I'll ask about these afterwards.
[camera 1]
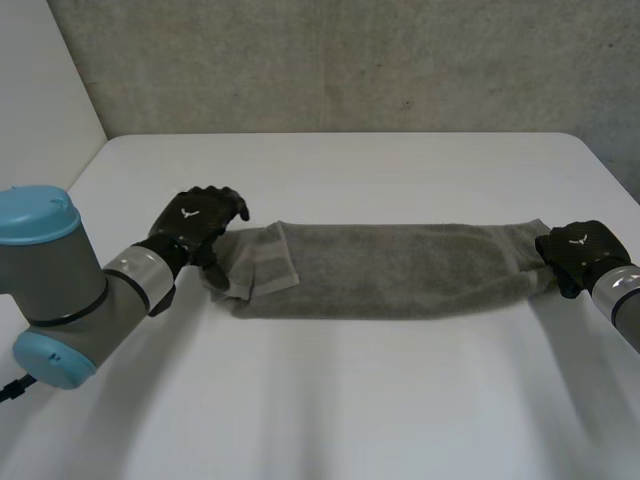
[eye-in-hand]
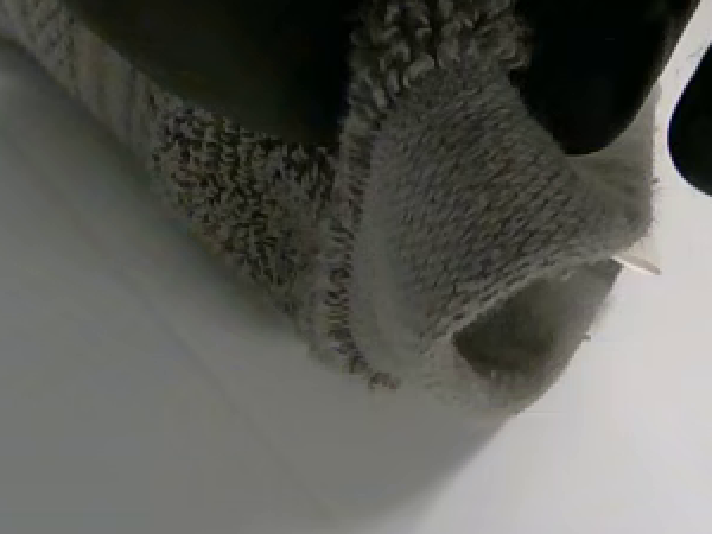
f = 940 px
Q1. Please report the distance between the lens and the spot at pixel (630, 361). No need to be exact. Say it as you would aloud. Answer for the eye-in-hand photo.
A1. twenty-one centimetres

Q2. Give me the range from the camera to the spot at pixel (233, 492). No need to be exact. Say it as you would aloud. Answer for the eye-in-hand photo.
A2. fourteen centimetres

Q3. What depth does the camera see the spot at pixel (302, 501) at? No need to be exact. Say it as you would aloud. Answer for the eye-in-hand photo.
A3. fourteen centimetres

